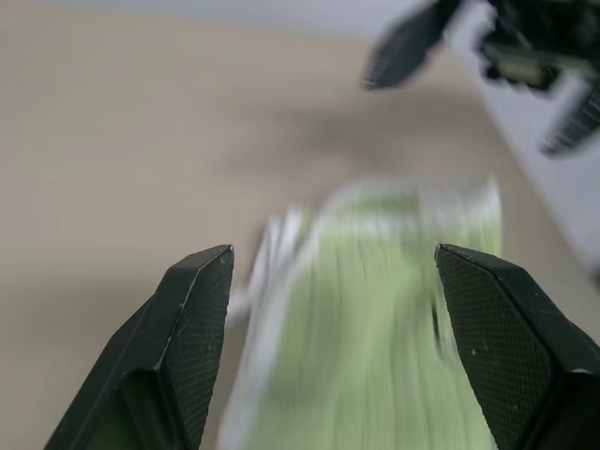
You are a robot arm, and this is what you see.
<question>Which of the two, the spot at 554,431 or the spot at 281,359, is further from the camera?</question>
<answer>the spot at 281,359</answer>
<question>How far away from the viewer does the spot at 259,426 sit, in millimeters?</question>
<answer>173mm</answer>
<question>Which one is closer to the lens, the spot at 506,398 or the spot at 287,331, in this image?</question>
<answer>the spot at 506,398</answer>
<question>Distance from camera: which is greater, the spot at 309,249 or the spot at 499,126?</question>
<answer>the spot at 499,126</answer>
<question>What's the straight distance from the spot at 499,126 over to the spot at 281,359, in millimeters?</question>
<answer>344mm</answer>
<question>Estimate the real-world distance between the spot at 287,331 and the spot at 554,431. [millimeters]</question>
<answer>156mm</answer>
